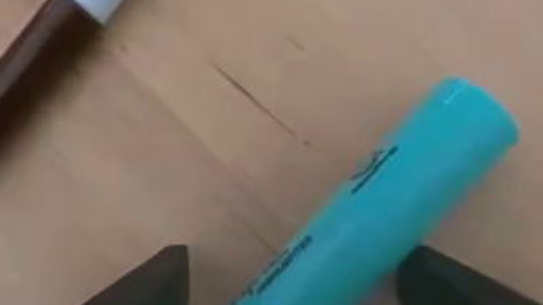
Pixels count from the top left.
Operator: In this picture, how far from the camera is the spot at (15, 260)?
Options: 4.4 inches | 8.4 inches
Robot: 4.4 inches
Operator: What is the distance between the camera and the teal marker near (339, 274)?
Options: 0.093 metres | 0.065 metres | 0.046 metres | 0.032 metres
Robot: 0.093 metres
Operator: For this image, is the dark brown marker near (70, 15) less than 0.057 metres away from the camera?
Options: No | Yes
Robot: No
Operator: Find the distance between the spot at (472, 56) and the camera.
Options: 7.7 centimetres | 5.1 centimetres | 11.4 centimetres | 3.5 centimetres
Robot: 11.4 centimetres
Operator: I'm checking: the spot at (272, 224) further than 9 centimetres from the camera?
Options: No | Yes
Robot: Yes
